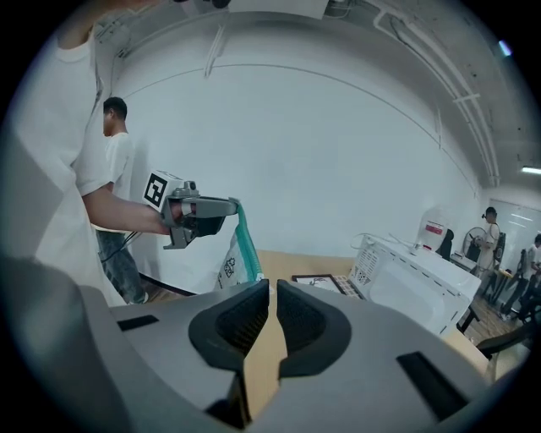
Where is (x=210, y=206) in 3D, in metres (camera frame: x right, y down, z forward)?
(-0.113, -0.019, 0.221)

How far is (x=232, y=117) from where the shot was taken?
2.456 ft

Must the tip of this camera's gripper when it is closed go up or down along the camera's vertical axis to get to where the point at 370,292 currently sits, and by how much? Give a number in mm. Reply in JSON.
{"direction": "down", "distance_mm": 224}

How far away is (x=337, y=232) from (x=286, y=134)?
80.9cm

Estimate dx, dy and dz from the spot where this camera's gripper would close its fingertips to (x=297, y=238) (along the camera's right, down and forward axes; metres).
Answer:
(0.192, 0.111, 0.825)

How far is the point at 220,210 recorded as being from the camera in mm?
227

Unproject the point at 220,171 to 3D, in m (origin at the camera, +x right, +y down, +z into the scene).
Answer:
(-0.362, -0.318, 0.826)

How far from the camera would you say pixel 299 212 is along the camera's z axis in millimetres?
892

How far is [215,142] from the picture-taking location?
30.85 inches

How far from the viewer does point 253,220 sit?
2.945ft

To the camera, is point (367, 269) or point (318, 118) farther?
point (318, 118)

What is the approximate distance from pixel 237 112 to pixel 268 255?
39.69 inches

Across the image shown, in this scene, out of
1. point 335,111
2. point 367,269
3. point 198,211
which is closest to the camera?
point 198,211

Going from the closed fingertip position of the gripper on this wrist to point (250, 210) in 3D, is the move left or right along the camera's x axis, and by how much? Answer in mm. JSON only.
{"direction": "left", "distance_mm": 144}

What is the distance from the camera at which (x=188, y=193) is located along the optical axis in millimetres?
239

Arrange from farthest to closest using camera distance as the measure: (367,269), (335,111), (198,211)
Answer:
(335,111), (367,269), (198,211)

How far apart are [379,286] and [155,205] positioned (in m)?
0.656

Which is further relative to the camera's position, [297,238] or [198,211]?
[297,238]

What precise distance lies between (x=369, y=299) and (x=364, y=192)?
0.794 m

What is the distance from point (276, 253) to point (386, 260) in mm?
594

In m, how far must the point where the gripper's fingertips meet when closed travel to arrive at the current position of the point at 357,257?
0.584

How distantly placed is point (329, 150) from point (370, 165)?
380 millimetres

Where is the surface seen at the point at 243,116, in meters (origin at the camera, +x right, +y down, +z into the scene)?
(-0.199, -0.706, 0.749)

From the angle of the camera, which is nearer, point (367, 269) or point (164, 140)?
point (367, 269)

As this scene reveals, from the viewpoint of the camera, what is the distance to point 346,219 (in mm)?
909

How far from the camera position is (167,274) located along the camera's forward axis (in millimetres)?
1023

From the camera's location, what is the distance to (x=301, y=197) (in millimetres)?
870
